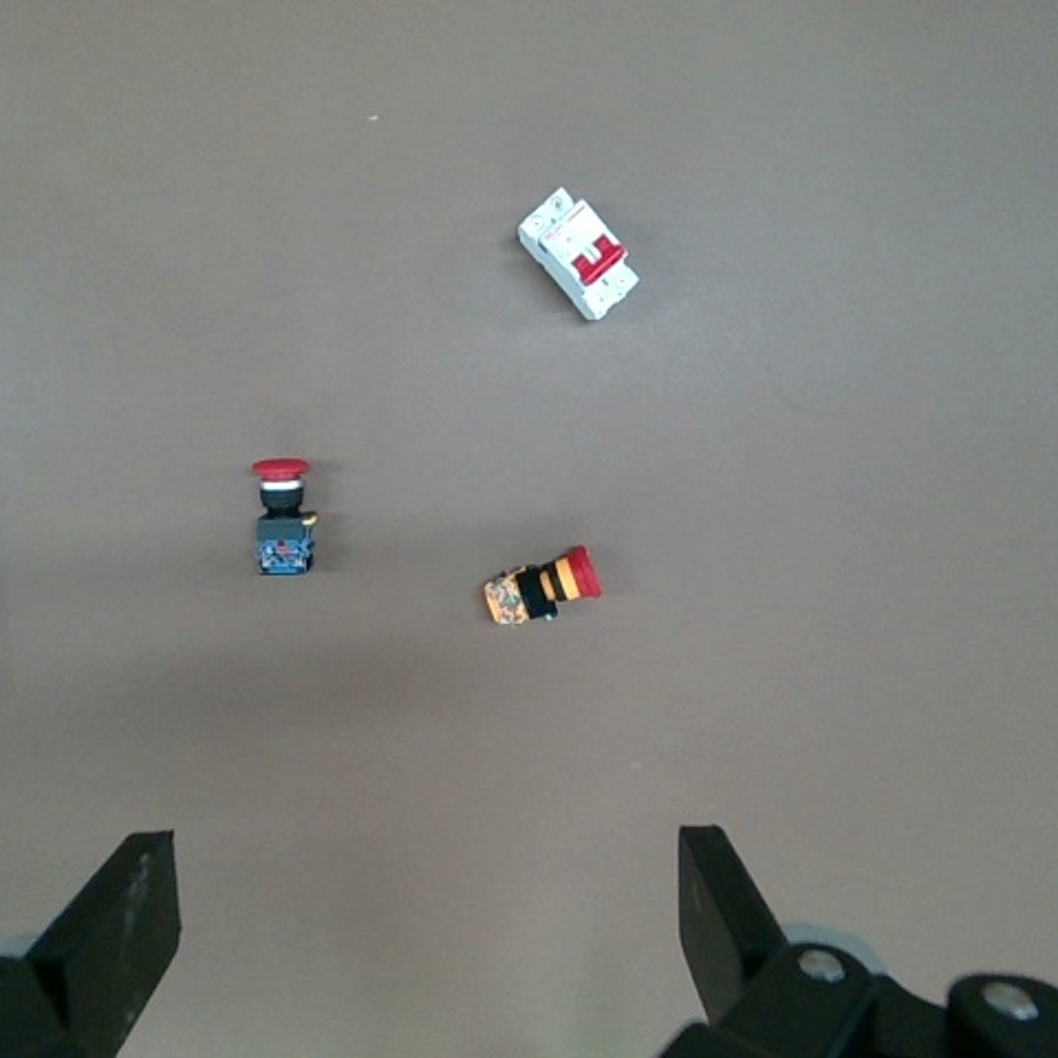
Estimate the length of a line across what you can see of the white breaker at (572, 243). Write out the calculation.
Physical span: about 7.7 cm
Edges: (540, 207), (620, 298)
Span in pixels = sqrt((620 - 540)^2 + (298 - 207)^2) = 121 px
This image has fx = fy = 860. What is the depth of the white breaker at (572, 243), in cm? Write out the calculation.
Depth = focal length * physical span / span in pixels = 860 * 7.7 / 121 = 54.7 cm
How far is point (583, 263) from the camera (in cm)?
52.0
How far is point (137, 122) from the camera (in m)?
0.573
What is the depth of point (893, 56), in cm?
56.2
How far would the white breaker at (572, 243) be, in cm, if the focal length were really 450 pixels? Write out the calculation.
Depth = focal length * physical span / span in pixels = 450 * 7.7 / 121 = 28.6 cm
